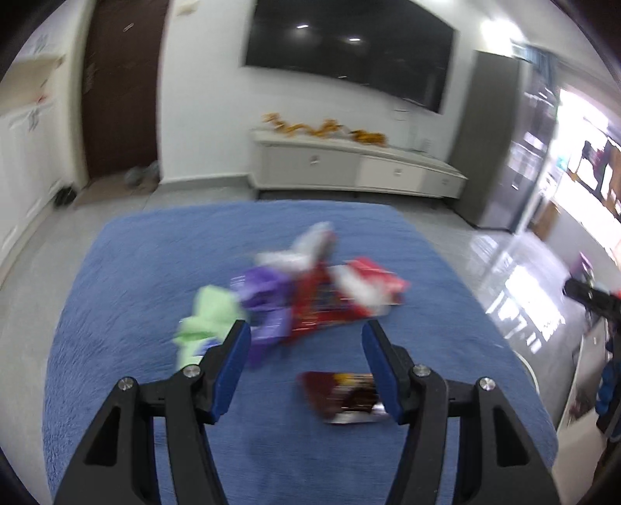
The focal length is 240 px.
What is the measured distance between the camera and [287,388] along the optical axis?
181mm

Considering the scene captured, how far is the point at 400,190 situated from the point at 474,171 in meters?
0.863

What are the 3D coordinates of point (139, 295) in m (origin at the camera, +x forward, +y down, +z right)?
(0.221, 0.038, -0.189)

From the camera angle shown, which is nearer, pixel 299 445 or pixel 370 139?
pixel 299 445

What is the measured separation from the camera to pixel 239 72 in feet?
3.321

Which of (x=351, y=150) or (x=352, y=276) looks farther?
(x=351, y=150)

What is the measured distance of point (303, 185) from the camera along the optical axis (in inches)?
53.49

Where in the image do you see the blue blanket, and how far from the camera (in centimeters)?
[128, 272], 24.1 centimeters

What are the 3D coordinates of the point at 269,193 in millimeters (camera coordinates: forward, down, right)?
(1428, -423, -235)

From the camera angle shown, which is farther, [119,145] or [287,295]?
[119,145]

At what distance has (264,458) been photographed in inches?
5.16

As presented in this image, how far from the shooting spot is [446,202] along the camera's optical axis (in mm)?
2035

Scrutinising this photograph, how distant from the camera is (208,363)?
78 millimetres

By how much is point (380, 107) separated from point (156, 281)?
1.786m

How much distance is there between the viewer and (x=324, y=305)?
0.720 feet

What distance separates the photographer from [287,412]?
0.541ft

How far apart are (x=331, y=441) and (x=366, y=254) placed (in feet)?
0.836

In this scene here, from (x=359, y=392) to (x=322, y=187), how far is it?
4.495ft
